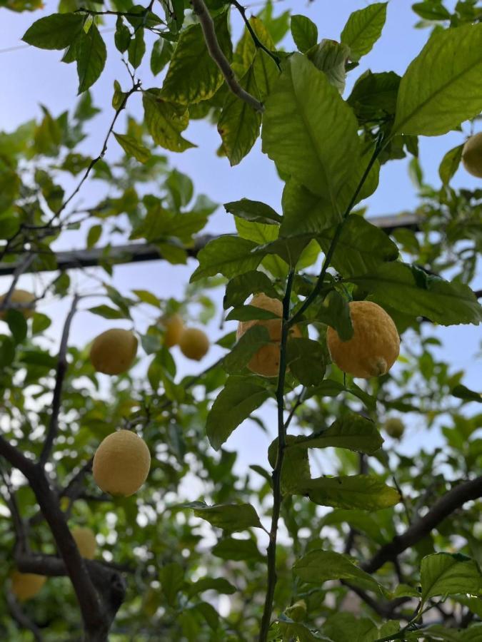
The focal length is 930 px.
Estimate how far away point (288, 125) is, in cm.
69.2
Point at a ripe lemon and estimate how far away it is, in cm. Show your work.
Pixel: (274, 329)
Endpoints: (265, 376), (267, 296)
Size in pixels = √((267 − 265)² + (376 − 296)²) = 80 px
True size ≈ 7.3 cm
Depth = focal length × true size / size in pixels = 930 × 7.3 / 80 = 84.9 cm
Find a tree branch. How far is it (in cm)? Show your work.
Pixel: (58, 384)
Endpoints: (44, 464), (74, 294)
Size in pixels = √((74 − 44)² + (464 − 294)²) = 173 px
True size ≈ 24.7 cm
Depth = focal length × true size / size in pixels = 930 × 24.7 / 173 = 132.8 cm
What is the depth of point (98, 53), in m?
0.984
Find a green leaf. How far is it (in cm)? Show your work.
Pixel: (311, 132)
Endpoints: (290, 58), (338, 213)
Size in pixels = √((338 − 290)² + (213 − 58)²) = 162 px
True size ≈ 12.2 cm
Depth = focal length × true size / size in pixels = 930 × 12.2 / 162 = 70.0 cm
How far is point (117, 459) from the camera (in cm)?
103.3
